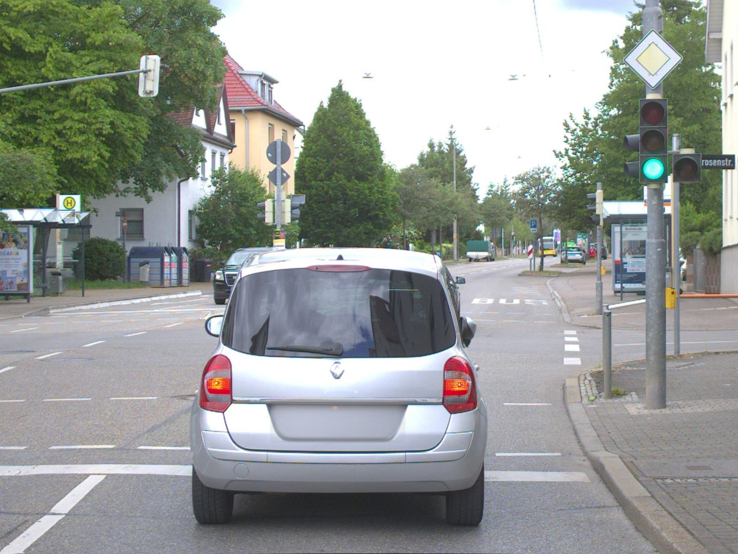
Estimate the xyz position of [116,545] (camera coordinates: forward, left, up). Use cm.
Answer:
(847, 135, -143)

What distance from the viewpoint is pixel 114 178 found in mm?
59164

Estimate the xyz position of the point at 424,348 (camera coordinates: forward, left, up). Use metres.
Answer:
(8.32, -0.29, -0.37)

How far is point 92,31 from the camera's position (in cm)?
5789

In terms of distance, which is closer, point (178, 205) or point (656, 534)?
point (656, 534)

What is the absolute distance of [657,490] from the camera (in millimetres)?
9937

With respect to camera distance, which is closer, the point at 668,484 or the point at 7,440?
the point at 668,484

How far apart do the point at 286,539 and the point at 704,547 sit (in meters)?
2.25

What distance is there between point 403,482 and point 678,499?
2358 mm

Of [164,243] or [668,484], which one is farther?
[164,243]

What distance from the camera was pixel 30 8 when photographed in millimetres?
56107

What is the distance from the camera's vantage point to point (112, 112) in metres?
55.9

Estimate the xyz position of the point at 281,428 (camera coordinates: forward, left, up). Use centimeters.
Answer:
(820, 45, -78)

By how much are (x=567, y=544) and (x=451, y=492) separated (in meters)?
0.87

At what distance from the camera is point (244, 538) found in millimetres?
8665

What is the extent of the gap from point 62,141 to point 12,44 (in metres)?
3.89

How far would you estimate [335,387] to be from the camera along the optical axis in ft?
26.9

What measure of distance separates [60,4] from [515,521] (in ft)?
166

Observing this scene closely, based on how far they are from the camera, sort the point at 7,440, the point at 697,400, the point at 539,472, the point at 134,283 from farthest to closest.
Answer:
the point at 134,283
the point at 697,400
the point at 7,440
the point at 539,472

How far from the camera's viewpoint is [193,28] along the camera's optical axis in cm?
6379

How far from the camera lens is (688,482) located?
33.3 ft

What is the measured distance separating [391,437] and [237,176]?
6647cm

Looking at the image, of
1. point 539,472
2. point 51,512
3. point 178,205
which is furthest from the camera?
point 178,205
